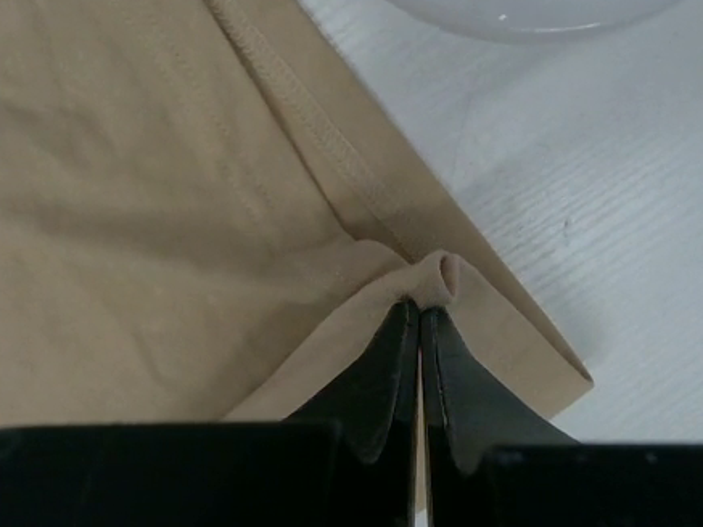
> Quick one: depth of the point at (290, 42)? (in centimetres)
18.5 cm
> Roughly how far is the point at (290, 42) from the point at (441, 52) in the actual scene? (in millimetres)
44 mm
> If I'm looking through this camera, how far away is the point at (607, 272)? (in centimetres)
19.8 cm
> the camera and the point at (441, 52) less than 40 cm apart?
yes
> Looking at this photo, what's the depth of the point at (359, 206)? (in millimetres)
195 mm
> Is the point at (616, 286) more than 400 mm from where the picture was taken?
no
